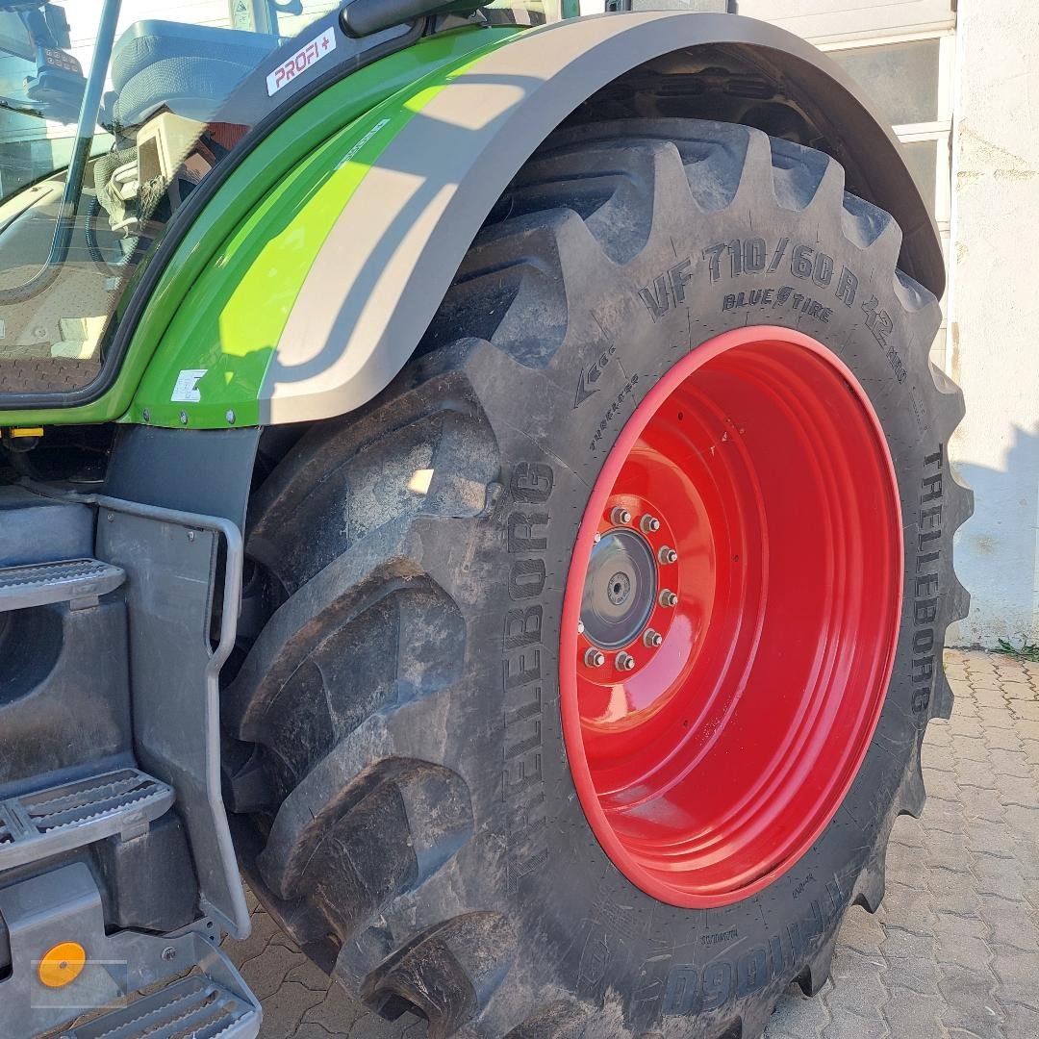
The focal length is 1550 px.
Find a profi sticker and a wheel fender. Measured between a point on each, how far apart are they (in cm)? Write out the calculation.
Profi sticker: pixel (300, 62), depth ≈ 384.9 cm
Wheel fender: pixel (477, 167), depth ≈ 334.0 cm
Offset in the image plane ≈ 58.9 cm
Depth offset = 384.9 - 334.0 = 50.9 cm
Total distance = √(offset in the image plane² + depth offset²) = √(58.9² + 50.9²) = 77.8 cm
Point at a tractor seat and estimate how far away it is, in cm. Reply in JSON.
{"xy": [181, 68], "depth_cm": 376.6}
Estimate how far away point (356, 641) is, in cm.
333.5
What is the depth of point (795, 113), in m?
4.573
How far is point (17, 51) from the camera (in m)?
3.669
